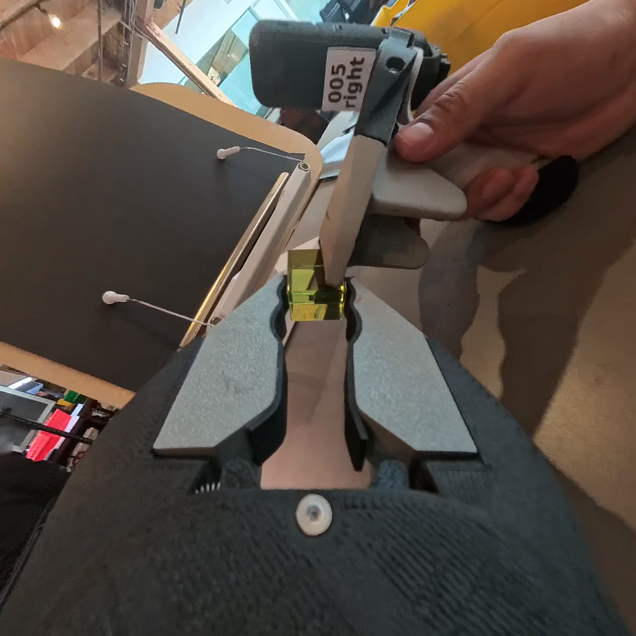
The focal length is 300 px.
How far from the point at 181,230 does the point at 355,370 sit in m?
0.248

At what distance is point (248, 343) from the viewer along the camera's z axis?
9.3 cm

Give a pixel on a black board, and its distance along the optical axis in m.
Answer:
(96, 201), 0.266 m

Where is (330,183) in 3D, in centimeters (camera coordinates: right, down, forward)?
(2.3, -23.6, 50.9)

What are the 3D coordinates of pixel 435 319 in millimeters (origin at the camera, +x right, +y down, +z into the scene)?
(78, 0, 198)

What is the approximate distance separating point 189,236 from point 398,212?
0.207 metres

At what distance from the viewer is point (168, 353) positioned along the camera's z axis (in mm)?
227

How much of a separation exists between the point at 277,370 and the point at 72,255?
25.7 cm

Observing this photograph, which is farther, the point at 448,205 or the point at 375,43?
the point at 375,43

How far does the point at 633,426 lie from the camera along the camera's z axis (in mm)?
109

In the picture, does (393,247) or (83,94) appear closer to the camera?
(393,247)

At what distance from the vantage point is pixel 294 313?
130 millimetres

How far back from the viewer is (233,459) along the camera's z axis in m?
0.066

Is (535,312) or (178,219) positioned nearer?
(535,312)

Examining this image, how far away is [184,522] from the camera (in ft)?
0.164

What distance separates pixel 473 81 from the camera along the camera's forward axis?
131mm

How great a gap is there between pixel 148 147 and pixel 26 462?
151.5 centimetres

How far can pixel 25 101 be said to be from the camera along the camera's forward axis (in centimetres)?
30.6
